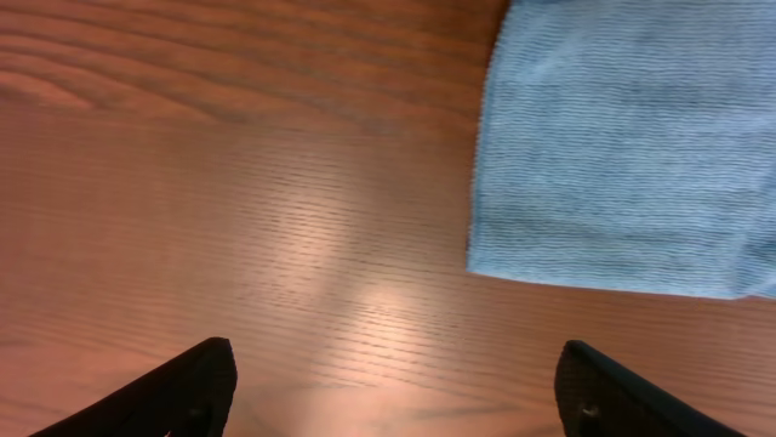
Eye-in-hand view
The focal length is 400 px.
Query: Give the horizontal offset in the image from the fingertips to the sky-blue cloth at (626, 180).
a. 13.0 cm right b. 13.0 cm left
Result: a.
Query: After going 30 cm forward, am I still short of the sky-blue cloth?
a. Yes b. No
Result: b.
